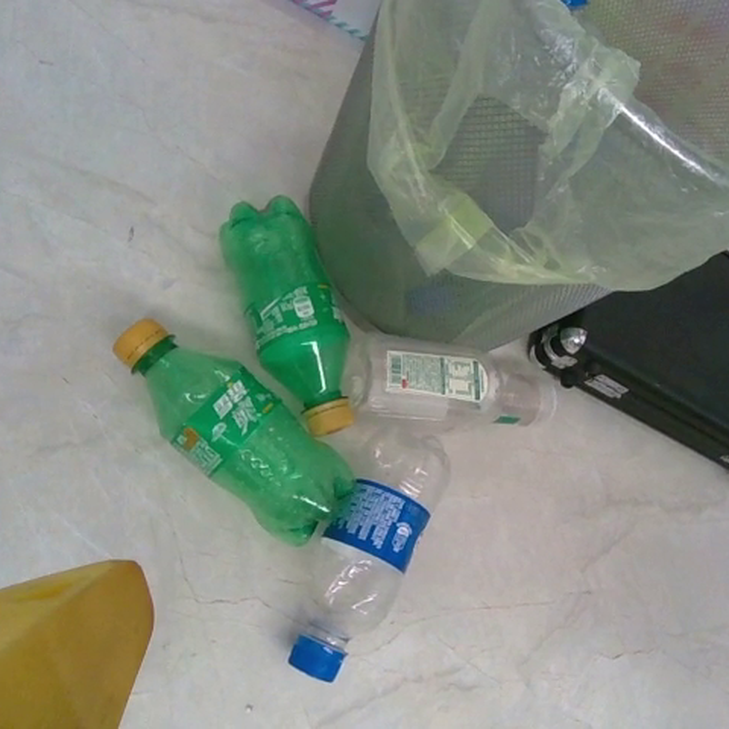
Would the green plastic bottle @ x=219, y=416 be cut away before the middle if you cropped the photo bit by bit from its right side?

No.

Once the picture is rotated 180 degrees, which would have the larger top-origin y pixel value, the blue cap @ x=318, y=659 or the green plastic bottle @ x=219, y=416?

The green plastic bottle.

